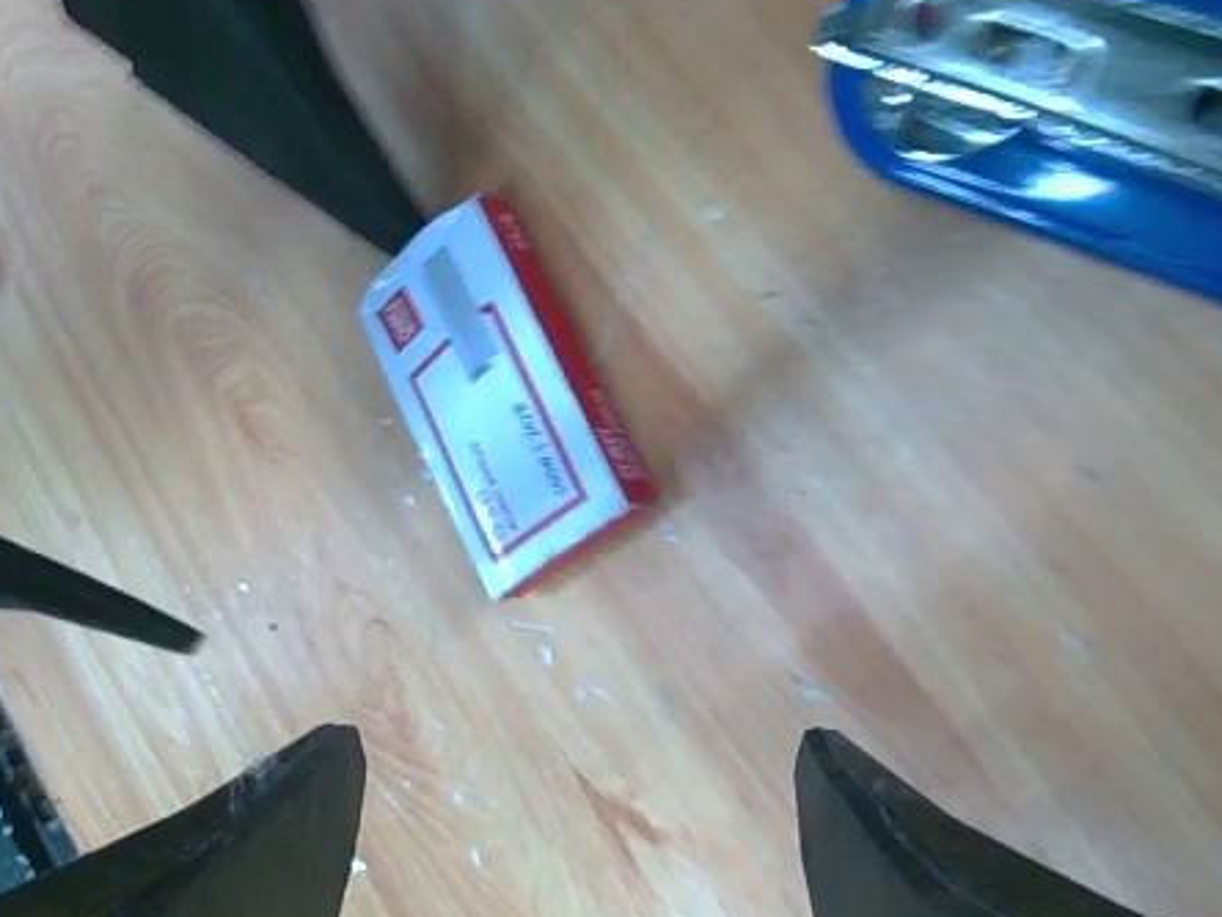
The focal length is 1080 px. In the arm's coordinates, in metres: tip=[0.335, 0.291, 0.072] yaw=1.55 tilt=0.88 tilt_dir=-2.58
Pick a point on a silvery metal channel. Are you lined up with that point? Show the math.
Silvery metal channel: at (1129, 83)
Where the gripper would land if lowered vertically: (757, 678)
Error right in the image ≈ 0.061 m
Error up in the image ≈ 0.083 m
Image right, in the arm's axes = (cos(yaw), sin(yaw)) = (cos(1.55), sin(1.55)) = (0.021, 1.000)
Image up, in the arm's axes = (-sin(yaw), cos(yaw)) = (-1.000, 0.021)
Move = error right * image right + error up * image up = 0.061 * (0.021, 1.000) + 0.083 * (-1.000, 0.021) = (-0.082, 0.063) m
Goal = tip + move = (0.335, 0.291) + (-0.082, 0.063) = (0.253, 0.354) m
Distance to move = sqrt((-0.082)^2 + 0.063^2) = 0.103 m
Lined up (within 0.02 m)? 0.103 >= 0.02, so no
